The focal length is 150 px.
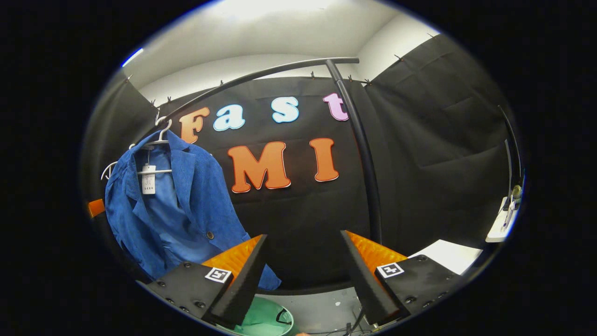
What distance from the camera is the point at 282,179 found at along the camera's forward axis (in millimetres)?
956

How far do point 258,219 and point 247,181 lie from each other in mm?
286

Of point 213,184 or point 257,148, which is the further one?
point 257,148

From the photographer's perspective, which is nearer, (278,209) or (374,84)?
(278,209)

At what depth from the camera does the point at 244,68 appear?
1.123 metres

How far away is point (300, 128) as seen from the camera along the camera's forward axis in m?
1.012

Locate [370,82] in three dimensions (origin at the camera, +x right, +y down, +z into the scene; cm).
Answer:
(72.5, -104.3, 117.2)

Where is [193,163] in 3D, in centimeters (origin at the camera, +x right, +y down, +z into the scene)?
(-30.0, -2.7, 34.4)

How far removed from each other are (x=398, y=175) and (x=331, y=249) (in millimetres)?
857

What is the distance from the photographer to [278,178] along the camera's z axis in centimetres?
95.2

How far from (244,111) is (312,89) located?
0.593m

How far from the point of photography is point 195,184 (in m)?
0.346

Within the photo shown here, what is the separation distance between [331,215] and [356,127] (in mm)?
895

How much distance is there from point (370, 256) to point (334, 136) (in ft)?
3.439

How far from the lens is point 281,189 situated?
37.42 inches

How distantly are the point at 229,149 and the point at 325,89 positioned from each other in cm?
95.6

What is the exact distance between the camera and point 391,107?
1.028 m

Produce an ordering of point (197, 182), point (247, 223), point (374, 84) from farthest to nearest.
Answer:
point (374, 84) → point (247, 223) → point (197, 182)

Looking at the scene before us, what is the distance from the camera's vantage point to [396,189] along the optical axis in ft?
3.545

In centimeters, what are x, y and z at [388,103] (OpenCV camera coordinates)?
(79.6, -68.9, 104.5)

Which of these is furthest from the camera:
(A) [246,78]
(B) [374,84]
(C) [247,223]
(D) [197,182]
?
(B) [374,84]

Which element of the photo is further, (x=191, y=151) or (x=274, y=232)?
(x=274, y=232)

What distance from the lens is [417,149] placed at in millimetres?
899
